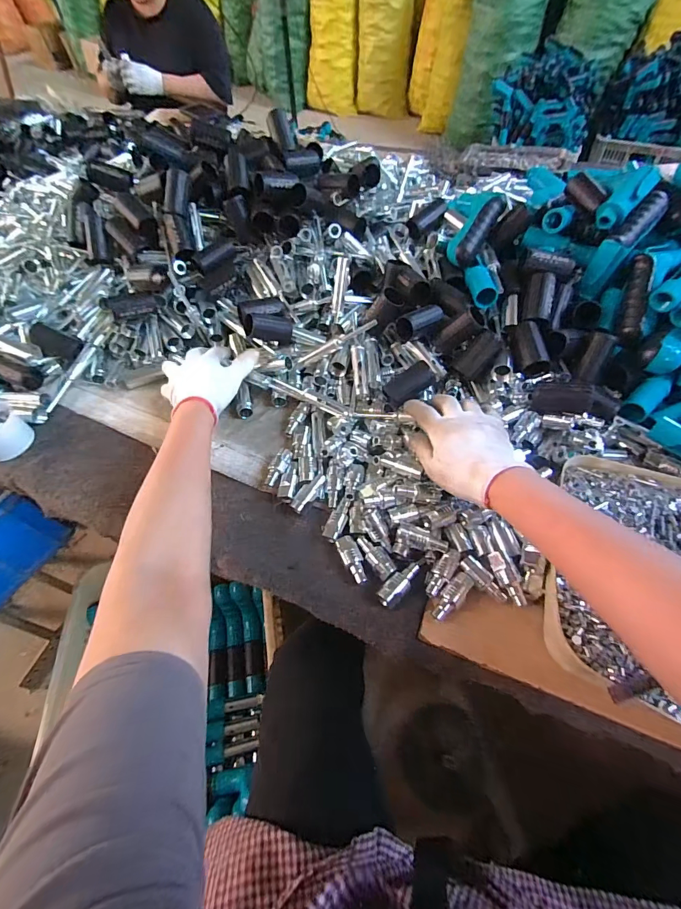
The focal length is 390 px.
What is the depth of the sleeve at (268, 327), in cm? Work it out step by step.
Endpoints: (243, 325), (293, 332)
Actual size ≈ 7.0 cm
Apparent size = √((293 − 243)² + (332 − 325)²) = 50 px
Distance = focal length × actual size ÷ apparent size = 390 × 7.0 ÷ 50 = 54.6 cm
